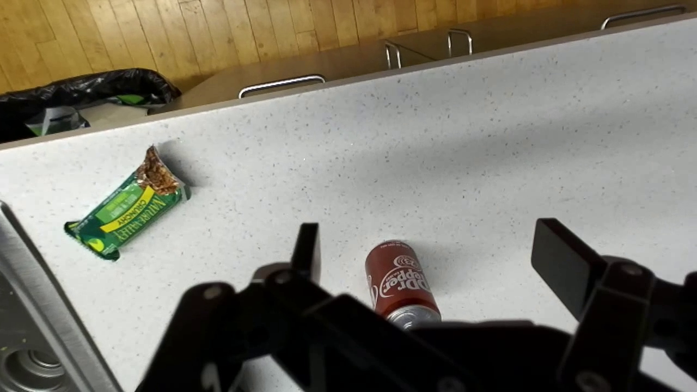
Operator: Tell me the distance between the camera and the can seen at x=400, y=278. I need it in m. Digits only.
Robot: 0.361
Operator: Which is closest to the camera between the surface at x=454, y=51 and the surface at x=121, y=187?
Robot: surface at x=121, y=187
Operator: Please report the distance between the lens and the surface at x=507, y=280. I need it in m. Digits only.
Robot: 0.459
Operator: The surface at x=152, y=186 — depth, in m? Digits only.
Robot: 0.353
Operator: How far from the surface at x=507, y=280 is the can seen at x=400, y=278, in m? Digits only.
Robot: 0.170
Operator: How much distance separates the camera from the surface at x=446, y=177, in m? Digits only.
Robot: 0.399
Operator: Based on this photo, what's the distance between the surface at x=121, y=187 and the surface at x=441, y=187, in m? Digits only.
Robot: 0.300
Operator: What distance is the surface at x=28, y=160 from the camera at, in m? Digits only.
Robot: 0.357
